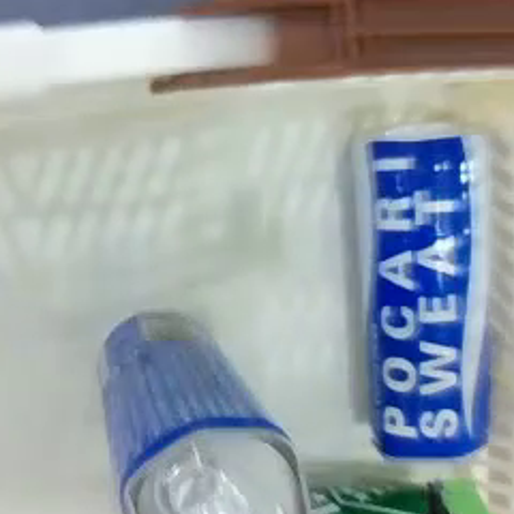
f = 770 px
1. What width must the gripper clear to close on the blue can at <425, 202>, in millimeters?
46 millimeters
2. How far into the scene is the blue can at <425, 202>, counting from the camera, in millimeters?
276 millimeters
